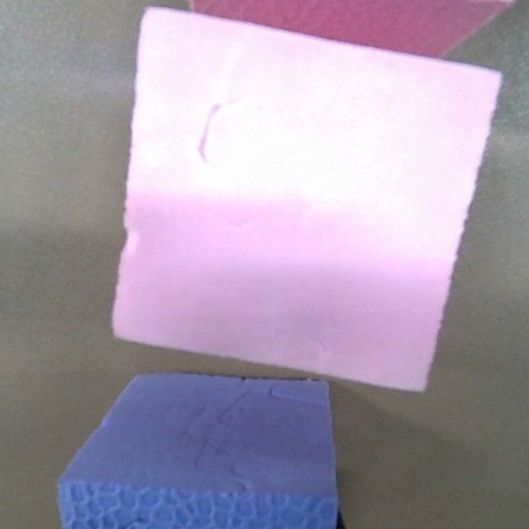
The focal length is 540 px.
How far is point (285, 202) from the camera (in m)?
0.094
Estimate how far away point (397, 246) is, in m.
0.095
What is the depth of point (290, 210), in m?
0.095
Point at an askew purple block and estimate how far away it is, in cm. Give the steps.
Location: (197, 499)
Edges: (61, 515), (336, 515)
Size in pixels = 336 − 61 = 275 px
Actual size ≈ 5.8 cm
Distance = focal length × actual size / size in pixels = 540 × 5.8 / 275 = 11.4 cm
